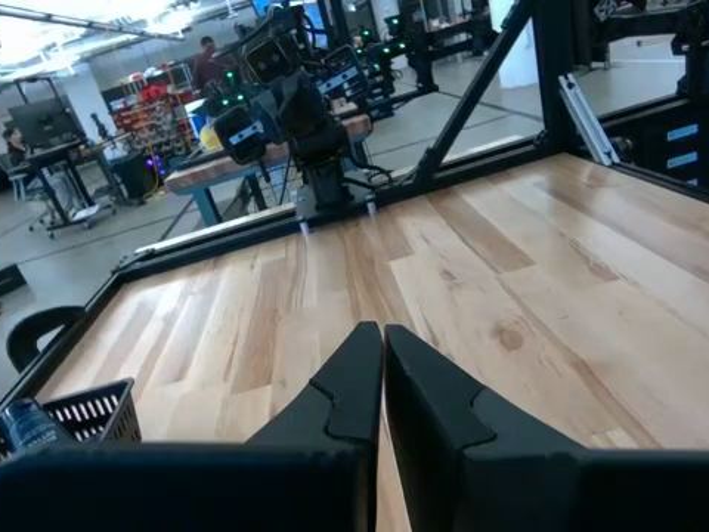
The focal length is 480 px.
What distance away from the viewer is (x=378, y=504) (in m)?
0.27

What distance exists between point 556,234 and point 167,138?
4479mm

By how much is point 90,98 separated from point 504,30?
446.3 centimetres

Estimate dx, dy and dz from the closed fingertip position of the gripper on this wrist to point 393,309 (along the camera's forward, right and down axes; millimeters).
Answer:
(356, 32, 22)

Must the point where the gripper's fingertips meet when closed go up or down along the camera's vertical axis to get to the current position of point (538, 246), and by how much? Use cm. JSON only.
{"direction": "up", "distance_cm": 4.1}

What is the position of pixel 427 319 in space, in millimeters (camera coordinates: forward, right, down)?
(434, 65, 48)

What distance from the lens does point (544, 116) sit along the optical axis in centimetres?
72.5

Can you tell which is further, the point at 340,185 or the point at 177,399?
the point at 340,185

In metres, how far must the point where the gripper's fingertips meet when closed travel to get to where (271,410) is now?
0.29

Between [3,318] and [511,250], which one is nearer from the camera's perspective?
[511,250]

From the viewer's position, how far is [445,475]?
63 mm

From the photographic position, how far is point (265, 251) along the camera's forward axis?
709mm

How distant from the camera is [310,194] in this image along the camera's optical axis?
0.81 metres

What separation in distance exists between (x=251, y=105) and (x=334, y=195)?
8.86 inches

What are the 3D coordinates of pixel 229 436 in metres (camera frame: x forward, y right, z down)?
(0.361, -0.096, 0.131)

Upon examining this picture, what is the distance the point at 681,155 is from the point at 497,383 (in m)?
0.62

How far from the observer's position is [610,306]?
0.38 metres

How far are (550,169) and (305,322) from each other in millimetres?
436

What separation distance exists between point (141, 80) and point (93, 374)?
14.248 ft

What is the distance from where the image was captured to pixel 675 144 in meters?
0.74

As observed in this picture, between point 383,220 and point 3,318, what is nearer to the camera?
point 383,220

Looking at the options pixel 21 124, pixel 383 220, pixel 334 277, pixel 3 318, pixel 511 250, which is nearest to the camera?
pixel 511 250

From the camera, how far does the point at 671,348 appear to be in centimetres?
32.4

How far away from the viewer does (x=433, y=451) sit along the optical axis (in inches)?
2.67

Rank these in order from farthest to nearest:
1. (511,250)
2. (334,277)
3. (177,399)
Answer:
(334,277) → (511,250) → (177,399)

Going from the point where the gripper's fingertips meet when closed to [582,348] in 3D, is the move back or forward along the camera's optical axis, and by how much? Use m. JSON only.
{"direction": "forward", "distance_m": 0.237}

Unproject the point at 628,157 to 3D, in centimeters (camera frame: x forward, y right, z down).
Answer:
(74.1, 41.5, -16.5)
